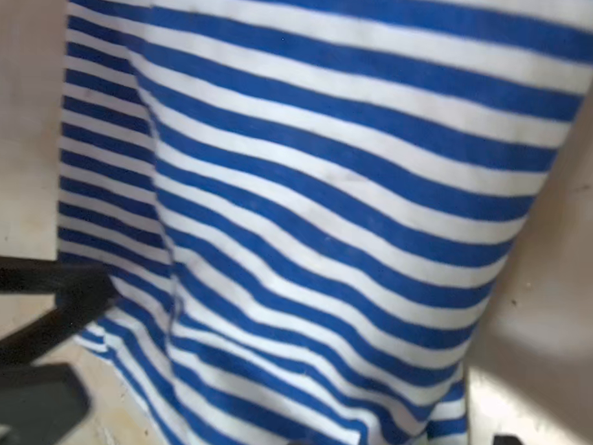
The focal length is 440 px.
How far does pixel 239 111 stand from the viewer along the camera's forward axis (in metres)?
0.110

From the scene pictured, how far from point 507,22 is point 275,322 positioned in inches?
3.29

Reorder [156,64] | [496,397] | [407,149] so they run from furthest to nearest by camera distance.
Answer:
[156,64] > [496,397] > [407,149]

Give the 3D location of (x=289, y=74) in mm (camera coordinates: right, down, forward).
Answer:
(0, -30, 98)

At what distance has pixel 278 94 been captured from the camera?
102 millimetres

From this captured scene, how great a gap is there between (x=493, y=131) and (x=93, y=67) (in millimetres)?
154

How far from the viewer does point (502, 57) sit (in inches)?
2.68

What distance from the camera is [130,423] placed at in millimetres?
244

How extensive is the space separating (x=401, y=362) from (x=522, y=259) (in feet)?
0.120

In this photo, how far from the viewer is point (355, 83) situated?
0.087 m

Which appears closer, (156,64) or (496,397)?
(496,397)

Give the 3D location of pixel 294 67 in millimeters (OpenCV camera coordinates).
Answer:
(1, -31, 97)

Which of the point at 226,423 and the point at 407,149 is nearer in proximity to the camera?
the point at 407,149

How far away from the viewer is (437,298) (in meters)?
0.085

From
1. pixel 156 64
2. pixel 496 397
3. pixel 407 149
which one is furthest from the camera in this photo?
pixel 156 64

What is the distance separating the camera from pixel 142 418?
23.4 cm

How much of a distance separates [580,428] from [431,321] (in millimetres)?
46

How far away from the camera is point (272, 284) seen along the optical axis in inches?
4.47

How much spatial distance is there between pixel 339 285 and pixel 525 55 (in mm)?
59

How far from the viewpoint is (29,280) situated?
164 mm

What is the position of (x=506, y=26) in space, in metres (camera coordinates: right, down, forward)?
(0.035, -0.031, 0.067)

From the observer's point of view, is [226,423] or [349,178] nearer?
[349,178]
